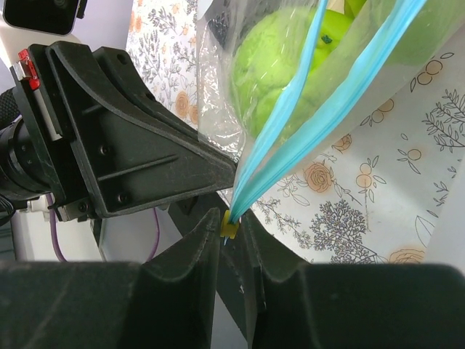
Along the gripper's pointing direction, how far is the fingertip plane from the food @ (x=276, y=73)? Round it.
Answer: 4 centimetres.
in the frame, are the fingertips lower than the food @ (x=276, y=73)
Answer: Yes.
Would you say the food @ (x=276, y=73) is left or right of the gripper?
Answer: Right.
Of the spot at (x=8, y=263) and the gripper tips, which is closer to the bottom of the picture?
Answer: The spot at (x=8, y=263).
